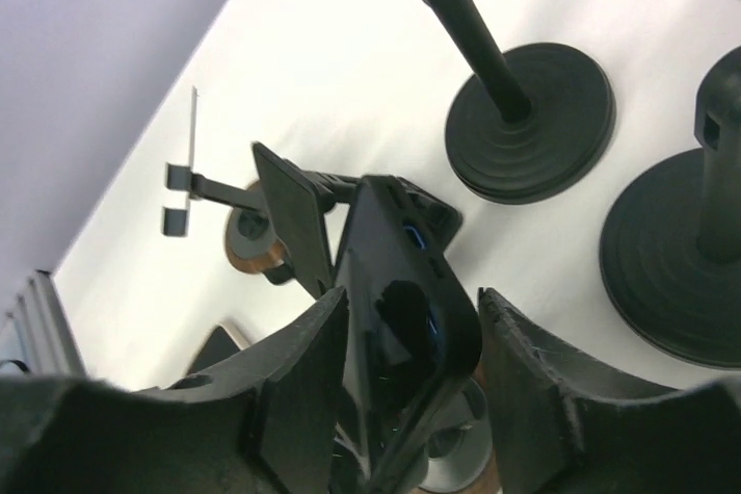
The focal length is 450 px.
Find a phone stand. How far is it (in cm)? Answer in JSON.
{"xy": [531, 119], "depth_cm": 28.4}
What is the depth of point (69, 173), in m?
0.600
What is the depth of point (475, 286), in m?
0.288
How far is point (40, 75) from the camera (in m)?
0.530
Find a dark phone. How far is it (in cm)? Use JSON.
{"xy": [415, 330], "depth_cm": 13.1}
